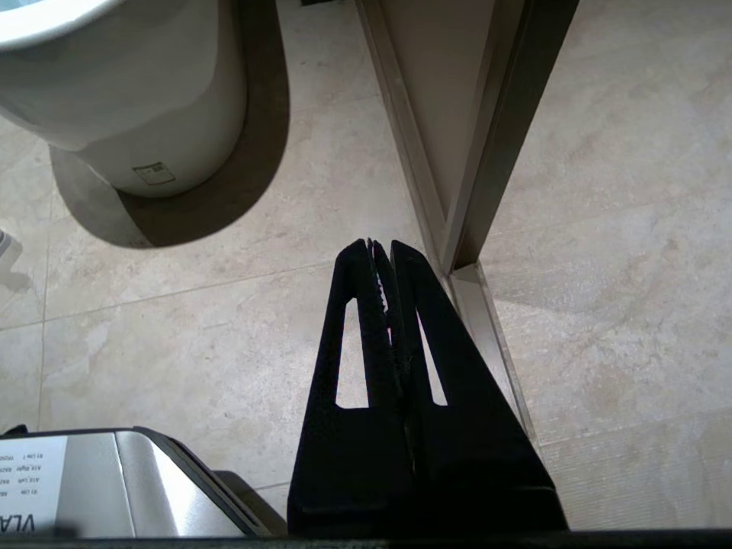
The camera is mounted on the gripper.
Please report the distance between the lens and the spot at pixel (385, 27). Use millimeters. 861
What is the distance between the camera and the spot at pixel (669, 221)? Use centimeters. 74.9
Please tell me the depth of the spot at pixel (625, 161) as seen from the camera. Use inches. 31.1
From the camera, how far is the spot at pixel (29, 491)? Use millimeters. 416
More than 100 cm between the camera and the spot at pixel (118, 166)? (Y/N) N
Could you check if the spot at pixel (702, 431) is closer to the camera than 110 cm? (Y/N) Y
